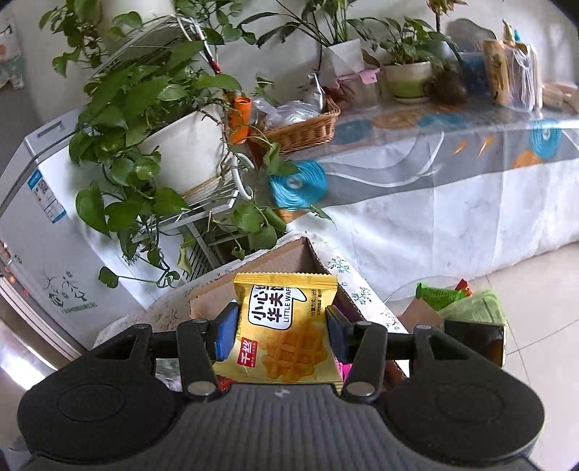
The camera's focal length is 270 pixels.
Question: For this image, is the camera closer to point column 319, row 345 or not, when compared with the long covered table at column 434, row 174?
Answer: Yep

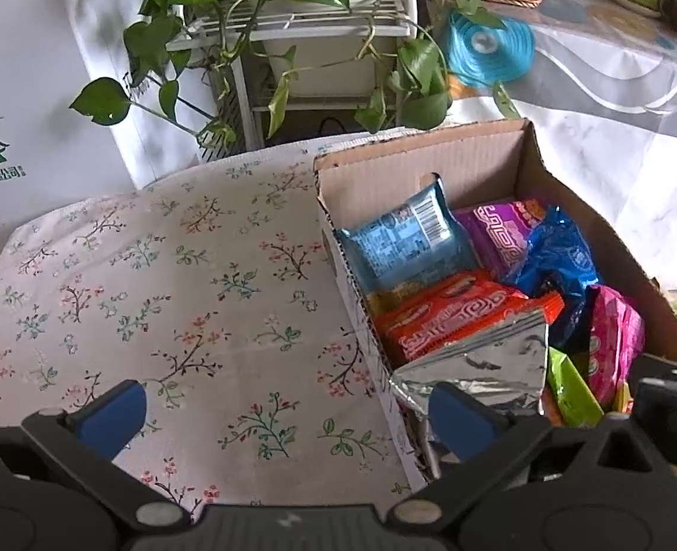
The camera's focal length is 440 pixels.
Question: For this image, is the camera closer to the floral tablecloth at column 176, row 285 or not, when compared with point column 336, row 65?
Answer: Yep

